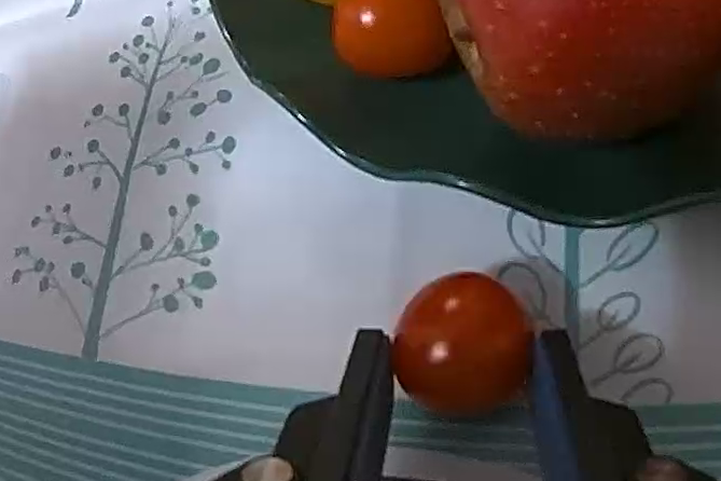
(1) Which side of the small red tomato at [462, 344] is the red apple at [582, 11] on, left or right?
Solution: right
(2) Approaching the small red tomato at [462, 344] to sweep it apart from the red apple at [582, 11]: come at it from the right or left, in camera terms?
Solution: right
